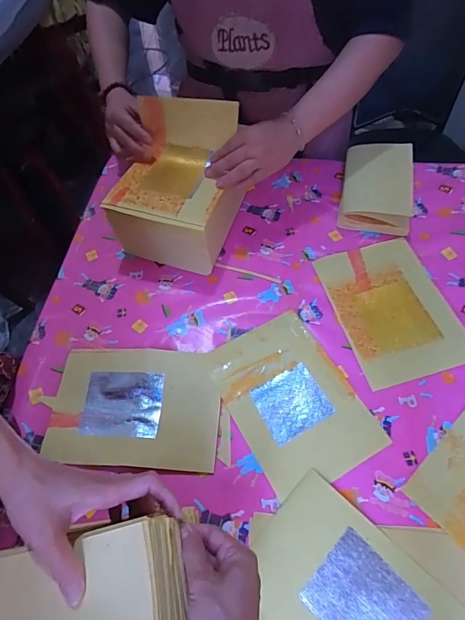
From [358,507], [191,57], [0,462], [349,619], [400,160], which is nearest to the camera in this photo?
[0,462]

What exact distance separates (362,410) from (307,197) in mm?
390

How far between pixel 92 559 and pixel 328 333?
0.403 meters

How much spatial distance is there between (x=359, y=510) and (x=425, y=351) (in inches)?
9.26

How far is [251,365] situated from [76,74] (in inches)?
63.29

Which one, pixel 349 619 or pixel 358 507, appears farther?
pixel 358 507

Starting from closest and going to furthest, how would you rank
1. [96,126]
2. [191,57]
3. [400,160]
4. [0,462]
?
[0,462] → [400,160] → [191,57] → [96,126]

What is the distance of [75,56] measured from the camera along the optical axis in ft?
5.159

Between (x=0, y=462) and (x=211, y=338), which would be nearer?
(x=0, y=462)

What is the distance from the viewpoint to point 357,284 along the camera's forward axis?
2.010ft

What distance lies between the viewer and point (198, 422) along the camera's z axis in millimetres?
519

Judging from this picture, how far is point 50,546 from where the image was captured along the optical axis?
0.990 feet

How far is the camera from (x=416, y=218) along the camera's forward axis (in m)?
0.661

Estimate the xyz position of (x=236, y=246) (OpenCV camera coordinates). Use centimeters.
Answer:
(0.8, -10.7, 66.2)

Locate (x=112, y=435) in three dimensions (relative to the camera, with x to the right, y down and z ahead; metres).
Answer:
(-0.157, 0.165, 0.509)

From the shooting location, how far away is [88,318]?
611 mm

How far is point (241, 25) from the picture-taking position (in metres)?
0.609

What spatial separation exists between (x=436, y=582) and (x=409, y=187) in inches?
20.73

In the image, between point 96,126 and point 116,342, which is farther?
point 96,126

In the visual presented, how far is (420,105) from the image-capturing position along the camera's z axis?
118.2cm

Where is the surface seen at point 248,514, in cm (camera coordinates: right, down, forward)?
(1.9, 24.3, 46.2)

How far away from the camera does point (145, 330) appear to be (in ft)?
1.951

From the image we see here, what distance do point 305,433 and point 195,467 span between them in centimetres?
14.8
